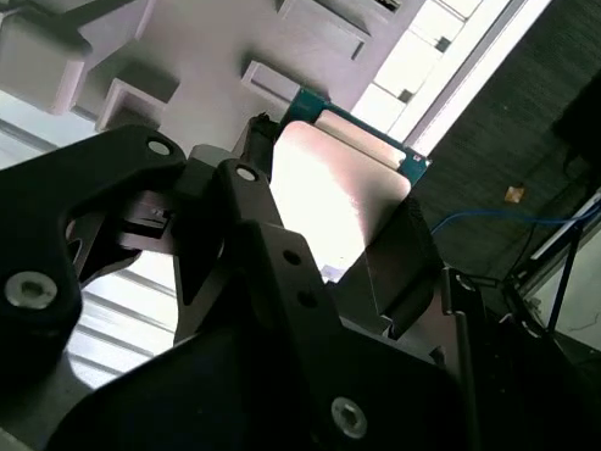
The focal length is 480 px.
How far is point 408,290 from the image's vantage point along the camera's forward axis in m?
0.132

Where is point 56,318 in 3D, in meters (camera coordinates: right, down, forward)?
(-0.032, 0.012, 0.062)

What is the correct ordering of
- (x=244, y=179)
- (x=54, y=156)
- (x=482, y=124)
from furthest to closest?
(x=482, y=124)
(x=244, y=179)
(x=54, y=156)

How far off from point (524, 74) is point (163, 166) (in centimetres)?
123.1

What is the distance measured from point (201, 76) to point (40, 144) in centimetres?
13.1

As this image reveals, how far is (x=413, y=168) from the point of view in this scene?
0.522ft

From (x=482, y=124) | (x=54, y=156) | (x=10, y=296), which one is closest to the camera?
(x=10, y=296)

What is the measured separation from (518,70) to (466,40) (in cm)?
95.7

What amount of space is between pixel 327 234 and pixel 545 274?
51.98 inches

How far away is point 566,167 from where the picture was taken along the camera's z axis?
1269mm

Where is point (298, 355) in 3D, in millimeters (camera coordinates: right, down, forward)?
(0, 18, 68)

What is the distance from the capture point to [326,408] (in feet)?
0.206

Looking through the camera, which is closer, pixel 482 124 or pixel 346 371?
pixel 346 371

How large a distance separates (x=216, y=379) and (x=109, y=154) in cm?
5.4

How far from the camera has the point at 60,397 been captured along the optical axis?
0.203ft

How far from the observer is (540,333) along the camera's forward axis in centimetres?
11.5

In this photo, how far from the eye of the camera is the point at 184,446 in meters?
0.059

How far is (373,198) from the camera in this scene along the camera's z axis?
5.94 inches

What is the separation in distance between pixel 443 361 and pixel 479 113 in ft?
3.978

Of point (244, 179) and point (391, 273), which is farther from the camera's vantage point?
point (391, 273)

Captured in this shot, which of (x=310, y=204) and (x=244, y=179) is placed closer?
(x=244, y=179)

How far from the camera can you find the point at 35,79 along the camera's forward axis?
6.70 inches

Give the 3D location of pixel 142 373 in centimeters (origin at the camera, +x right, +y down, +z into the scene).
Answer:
(-2.2, 2.0, 6.5)
